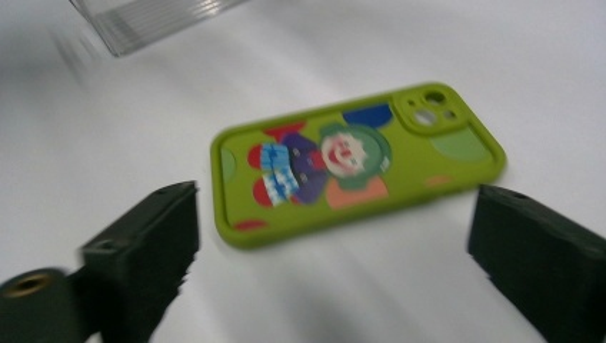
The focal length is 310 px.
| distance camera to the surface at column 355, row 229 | 0.154 m |
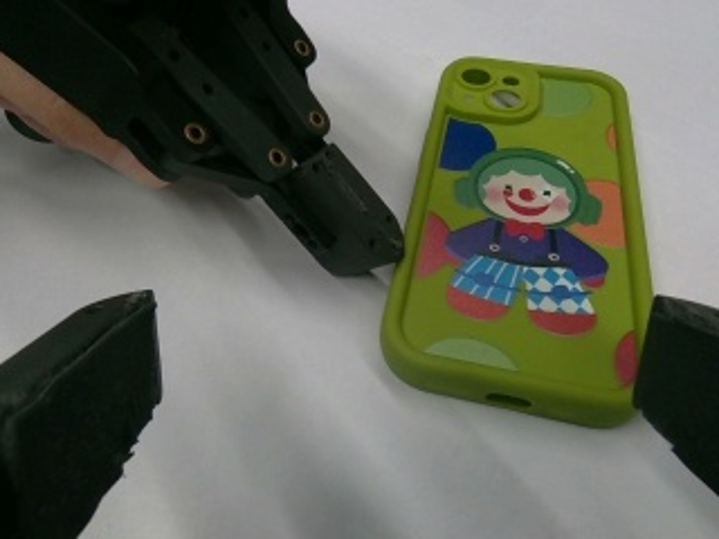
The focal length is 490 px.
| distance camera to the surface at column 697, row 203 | 0.178 m |
